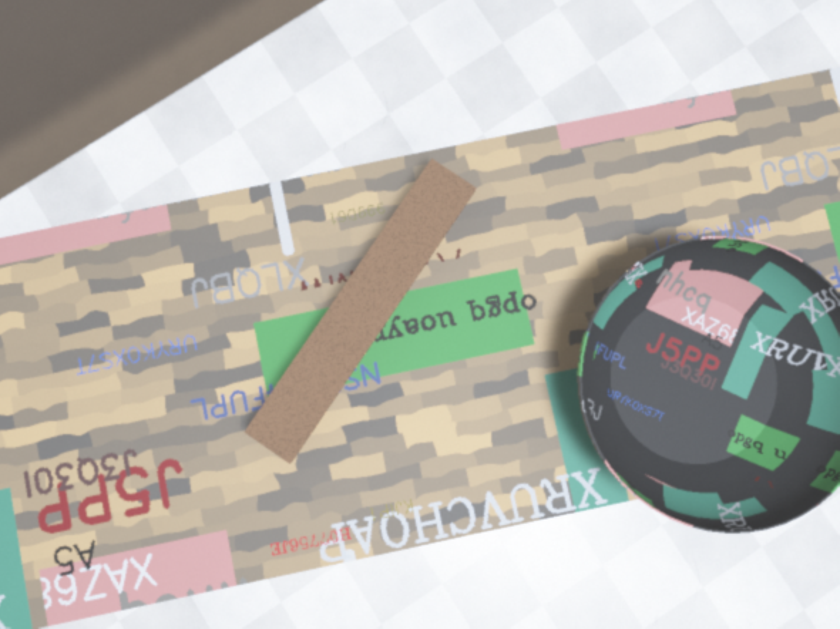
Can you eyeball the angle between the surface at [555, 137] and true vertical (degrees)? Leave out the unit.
90
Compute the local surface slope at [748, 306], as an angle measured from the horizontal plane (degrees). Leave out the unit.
37
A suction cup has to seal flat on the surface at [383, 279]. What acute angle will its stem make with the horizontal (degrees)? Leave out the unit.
90
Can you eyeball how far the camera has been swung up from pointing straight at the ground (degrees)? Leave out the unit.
4
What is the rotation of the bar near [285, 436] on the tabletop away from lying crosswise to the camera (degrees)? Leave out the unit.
56
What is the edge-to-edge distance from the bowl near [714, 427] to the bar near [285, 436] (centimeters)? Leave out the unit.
10.1
